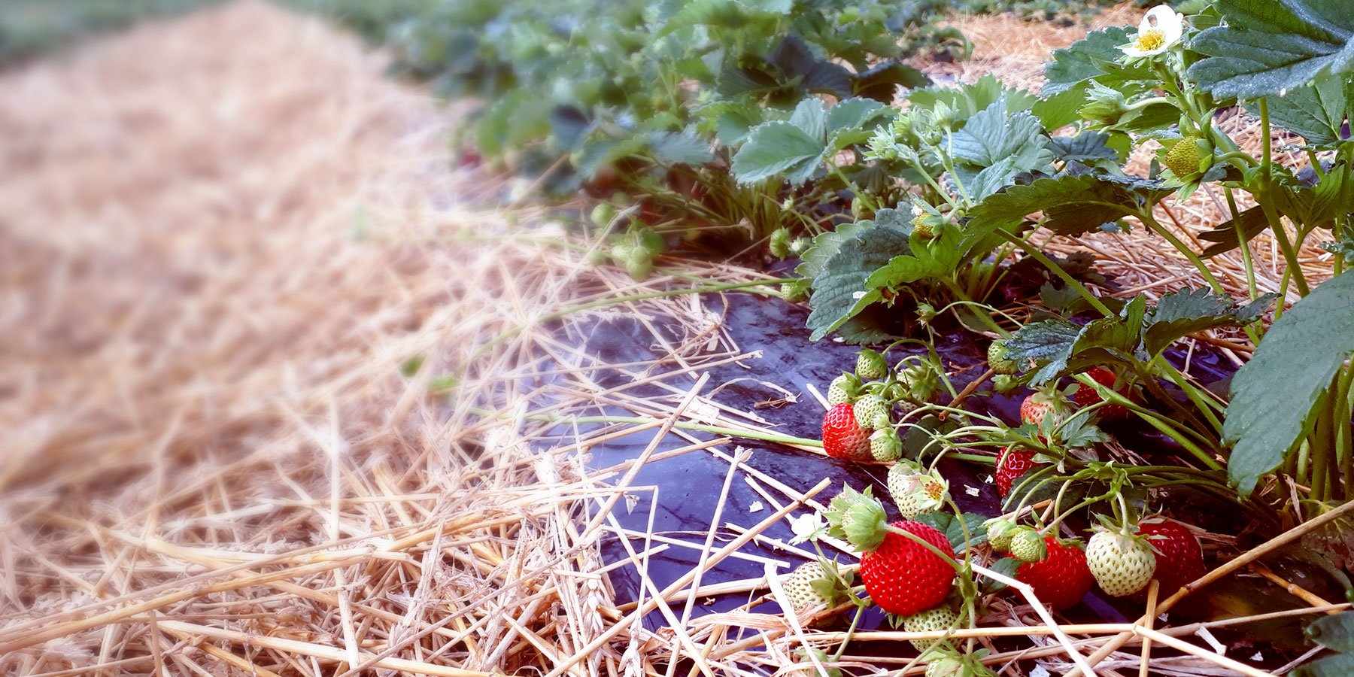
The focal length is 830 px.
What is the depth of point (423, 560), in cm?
40.7
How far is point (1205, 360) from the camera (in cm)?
42.7
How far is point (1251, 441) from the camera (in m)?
0.260
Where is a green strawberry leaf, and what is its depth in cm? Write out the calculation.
Position in the image: (1069, 202)
Edges: (971, 213), (1169, 191)
Span in the image = √((1169 - 971)² + (213 - 191)²) = 199 px
Physical span ≈ 7.7 cm
Distance = focal length × physical span / span in the image = 830 × 7.7 / 199 = 32.1 cm
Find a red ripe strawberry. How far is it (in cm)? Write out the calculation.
Position in the image: (907, 570)
Edges: (871, 599), (948, 539)
Span in the image = √((948 - 871)² + (599 - 539)²) = 98 px
Physical span ≈ 3.5 cm
Distance = focal length × physical span / span in the image = 830 × 3.5 / 98 = 29.6 cm
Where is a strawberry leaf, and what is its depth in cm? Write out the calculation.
Position in the image: (1196, 316)
Edges: (1143, 331), (1274, 297)
Span in the image = √((1274 - 1143)² + (331 - 297)²) = 135 px
Physical span ≈ 5.0 cm
Distance = focal length × physical span / span in the image = 830 × 5.0 / 135 = 30.7 cm
